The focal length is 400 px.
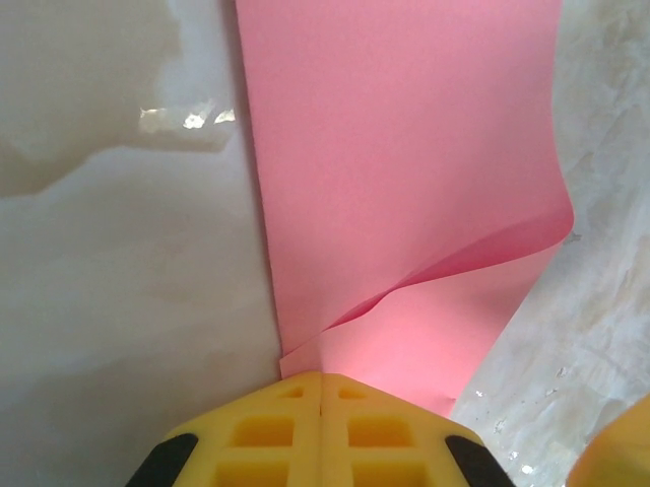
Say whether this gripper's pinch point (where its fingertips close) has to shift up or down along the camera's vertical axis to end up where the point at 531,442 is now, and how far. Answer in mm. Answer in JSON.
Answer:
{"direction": "down", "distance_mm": 57}

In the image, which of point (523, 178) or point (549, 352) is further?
point (549, 352)

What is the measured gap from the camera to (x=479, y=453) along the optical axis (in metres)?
0.059

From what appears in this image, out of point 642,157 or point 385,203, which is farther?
point 642,157

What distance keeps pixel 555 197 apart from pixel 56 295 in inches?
5.56

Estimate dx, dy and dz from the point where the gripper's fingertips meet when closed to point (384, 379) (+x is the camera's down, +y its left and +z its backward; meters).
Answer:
(0.002, -0.017, -0.014)

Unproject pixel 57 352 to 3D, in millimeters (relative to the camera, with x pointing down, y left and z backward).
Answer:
(16, 40, -61)

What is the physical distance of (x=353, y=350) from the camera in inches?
3.84

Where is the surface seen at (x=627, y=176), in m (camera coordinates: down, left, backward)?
(-0.029, -0.125, -0.160)

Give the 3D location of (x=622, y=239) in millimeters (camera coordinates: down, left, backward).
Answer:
(-3, -135, -176)

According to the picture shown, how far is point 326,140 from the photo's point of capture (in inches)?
3.07

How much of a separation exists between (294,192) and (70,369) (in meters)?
0.048

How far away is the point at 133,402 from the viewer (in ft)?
0.229

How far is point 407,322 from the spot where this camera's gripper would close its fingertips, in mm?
30

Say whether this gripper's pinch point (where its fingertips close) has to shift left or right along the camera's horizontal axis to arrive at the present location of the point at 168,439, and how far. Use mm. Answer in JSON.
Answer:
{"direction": "left", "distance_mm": 25}

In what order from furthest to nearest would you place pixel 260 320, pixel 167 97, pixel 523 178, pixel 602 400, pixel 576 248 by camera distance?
pixel 602 400
pixel 576 248
pixel 523 178
pixel 260 320
pixel 167 97

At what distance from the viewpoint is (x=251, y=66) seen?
65mm

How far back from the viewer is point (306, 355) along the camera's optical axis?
90mm

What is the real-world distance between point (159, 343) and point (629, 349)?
0.265m

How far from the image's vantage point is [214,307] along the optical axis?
7.4 cm

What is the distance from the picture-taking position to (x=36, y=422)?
62 millimetres

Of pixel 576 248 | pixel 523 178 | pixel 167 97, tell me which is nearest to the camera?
pixel 167 97

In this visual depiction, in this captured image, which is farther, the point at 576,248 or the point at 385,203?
the point at 576,248

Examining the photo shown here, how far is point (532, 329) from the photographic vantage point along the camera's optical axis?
0.151 metres

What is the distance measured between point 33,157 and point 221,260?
32 mm

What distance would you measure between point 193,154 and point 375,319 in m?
0.059
